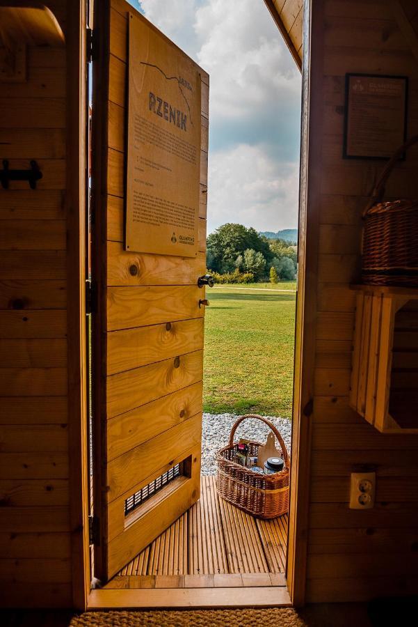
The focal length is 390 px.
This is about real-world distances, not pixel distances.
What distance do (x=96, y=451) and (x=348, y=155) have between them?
126 cm

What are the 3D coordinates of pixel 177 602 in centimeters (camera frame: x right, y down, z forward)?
(-10, 95, 128)

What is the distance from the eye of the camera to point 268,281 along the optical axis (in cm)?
445

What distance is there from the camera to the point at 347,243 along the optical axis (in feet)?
3.98

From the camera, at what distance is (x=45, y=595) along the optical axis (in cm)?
124

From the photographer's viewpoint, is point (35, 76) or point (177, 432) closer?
point (35, 76)

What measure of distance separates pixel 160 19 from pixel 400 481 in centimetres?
289

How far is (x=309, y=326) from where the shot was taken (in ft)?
3.99

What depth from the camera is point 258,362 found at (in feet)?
16.2

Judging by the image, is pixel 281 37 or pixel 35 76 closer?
pixel 35 76

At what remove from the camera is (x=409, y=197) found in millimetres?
1213

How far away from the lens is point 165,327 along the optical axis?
1.58 metres

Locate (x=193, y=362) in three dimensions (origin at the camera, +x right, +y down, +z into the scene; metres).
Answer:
(-0.07, 0.23, 1.80)

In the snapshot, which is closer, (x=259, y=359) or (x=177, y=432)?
(x=177, y=432)

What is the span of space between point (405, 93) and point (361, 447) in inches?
43.8

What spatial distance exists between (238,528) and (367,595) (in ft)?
1.86

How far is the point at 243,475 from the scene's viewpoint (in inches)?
71.8

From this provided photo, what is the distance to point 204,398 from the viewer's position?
3857mm

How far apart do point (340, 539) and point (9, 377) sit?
46.5 inches

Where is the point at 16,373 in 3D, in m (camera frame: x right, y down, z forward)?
(-0.58, 0.18, 1.18)

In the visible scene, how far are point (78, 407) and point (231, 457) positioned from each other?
1.08m

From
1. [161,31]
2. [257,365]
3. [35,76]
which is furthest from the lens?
[257,365]

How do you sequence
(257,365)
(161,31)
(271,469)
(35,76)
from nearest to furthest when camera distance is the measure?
(35,76), (161,31), (271,469), (257,365)
